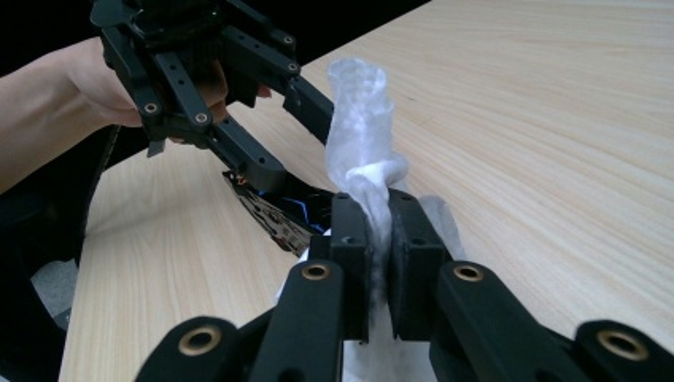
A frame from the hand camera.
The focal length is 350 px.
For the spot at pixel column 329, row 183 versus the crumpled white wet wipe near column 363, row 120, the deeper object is the spot at pixel column 329, row 183.
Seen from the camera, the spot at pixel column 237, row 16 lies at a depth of 20.2 centimeters.
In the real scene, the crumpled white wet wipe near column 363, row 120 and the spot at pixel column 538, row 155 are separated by 18.4 centimeters, point to point.
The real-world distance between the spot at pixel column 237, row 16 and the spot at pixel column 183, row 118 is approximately 7.8 centimeters.
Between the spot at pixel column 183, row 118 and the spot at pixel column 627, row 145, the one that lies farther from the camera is the spot at pixel column 627, row 145.
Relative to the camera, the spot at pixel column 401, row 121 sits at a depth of 31.7 centimeters.
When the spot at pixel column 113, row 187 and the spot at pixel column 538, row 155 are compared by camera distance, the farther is the spot at pixel column 113, row 187.
